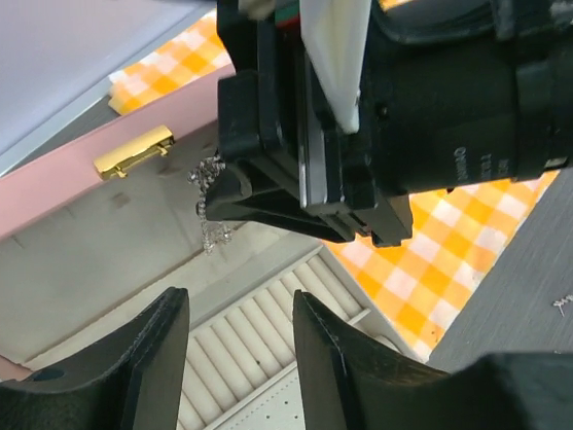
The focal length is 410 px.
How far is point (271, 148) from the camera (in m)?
0.09
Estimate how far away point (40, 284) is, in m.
0.20
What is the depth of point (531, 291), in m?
0.41
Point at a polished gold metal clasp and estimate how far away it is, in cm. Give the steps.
Pixel: (155, 143)
Endpoints: (98, 174), (172, 135)
Span in pixels = √((172 − 98)² + (174 − 135)²) = 84 px
Real span ≈ 3.2 cm
Distance from the camera = focal length × real span / span in pixels = 410 × 3.2 / 84 = 15.6 cm
